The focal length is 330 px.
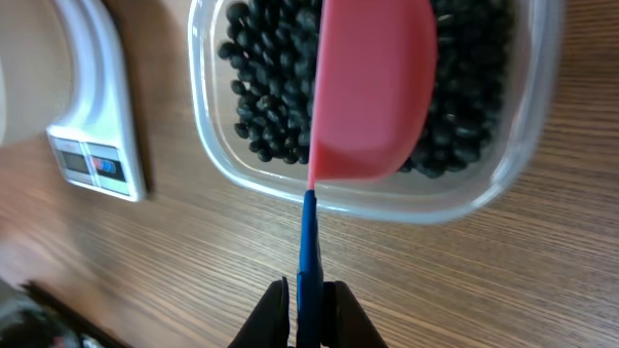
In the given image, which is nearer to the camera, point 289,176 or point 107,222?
point 289,176

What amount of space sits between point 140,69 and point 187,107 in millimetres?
72

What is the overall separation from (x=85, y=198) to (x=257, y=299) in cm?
29.8

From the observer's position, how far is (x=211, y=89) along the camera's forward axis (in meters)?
0.186

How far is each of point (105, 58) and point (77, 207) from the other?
26.2 centimetres

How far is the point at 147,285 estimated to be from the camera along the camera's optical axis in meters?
0.416

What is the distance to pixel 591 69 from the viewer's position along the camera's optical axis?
0.151 m

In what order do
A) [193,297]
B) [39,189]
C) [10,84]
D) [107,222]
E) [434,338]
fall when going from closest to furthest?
[434,338] < [10,84] < [193,297] < [107,222] < [39,189]

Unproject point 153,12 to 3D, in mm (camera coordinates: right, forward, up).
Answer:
(-137, 292, 142)

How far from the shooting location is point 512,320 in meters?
0.195

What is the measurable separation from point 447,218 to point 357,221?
10.8cm

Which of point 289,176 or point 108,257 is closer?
point 289,176

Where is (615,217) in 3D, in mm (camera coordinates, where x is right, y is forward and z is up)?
(148, 159, -21)

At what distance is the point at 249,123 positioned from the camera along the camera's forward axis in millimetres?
191

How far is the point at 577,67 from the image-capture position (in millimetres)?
153

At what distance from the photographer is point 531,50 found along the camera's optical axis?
102mm

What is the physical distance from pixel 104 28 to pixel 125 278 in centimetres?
31.3

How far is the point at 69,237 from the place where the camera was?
0.507 metres

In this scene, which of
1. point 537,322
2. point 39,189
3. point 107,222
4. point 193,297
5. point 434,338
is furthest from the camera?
point 39,189

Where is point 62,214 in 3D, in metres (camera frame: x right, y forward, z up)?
(-0.373, 0.499, -0.060)

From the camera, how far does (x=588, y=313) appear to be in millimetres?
174

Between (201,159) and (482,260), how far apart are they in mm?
238
